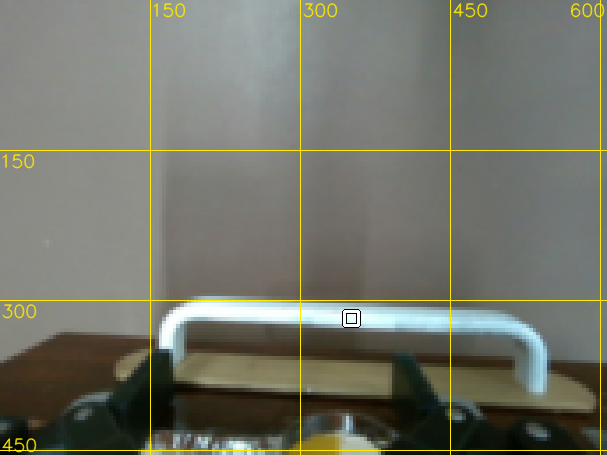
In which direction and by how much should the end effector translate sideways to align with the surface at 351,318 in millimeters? Right: 32 mm.
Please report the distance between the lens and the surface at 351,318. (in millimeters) ~182 mm.
